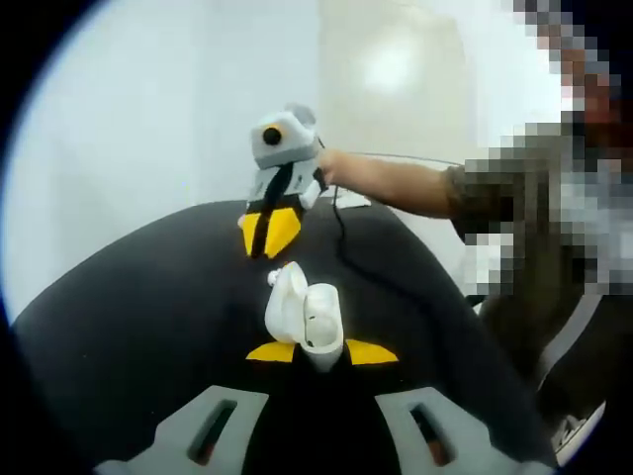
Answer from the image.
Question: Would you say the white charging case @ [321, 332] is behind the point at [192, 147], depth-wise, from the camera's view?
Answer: No

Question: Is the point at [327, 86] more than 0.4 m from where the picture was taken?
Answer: Yes

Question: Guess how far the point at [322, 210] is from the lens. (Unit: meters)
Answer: 0.497

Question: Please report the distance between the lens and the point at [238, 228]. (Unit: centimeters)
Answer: 37.9

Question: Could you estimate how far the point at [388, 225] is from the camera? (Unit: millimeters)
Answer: 375

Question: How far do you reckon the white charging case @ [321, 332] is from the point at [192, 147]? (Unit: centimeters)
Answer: 86.8

